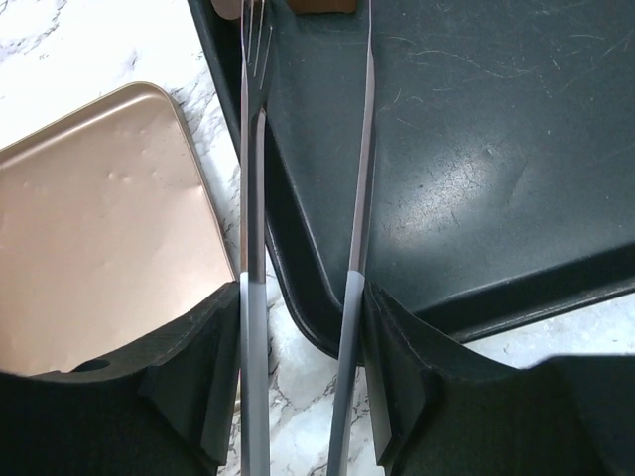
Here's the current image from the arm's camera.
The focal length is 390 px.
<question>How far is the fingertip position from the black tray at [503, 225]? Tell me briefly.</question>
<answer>About 9.8 centimetres.</answer>
